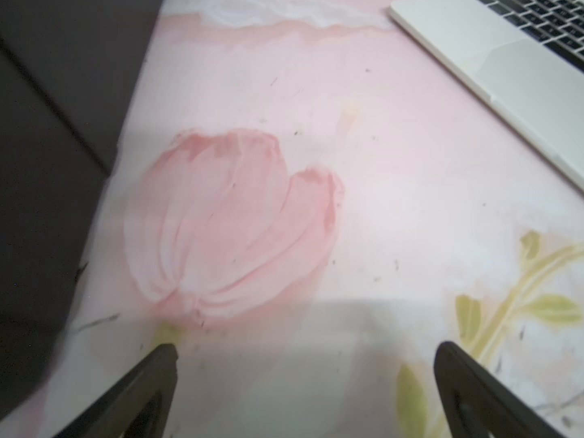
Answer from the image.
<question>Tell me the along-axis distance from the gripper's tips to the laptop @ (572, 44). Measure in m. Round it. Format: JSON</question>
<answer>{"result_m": 0.21}</answer>
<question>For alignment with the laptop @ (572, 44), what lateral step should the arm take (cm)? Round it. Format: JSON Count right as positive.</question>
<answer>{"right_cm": 23}</answer>
